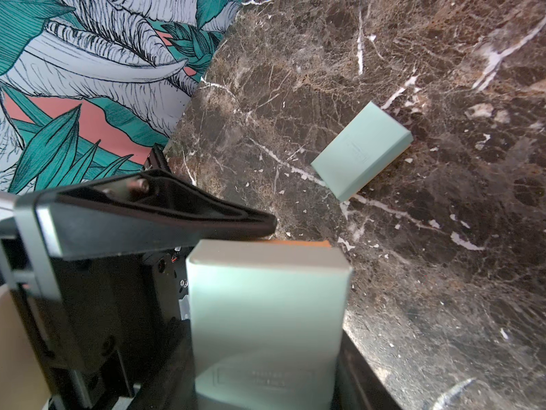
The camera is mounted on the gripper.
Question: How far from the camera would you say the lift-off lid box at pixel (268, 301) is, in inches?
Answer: 2.9in

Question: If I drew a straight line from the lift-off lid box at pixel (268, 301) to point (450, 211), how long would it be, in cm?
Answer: 19.6cm

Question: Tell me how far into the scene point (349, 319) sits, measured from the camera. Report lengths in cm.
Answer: 22.7cm

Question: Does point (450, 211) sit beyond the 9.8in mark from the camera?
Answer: no

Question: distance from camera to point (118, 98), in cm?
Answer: 51.8cm

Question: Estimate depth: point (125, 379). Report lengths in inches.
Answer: 4.3in

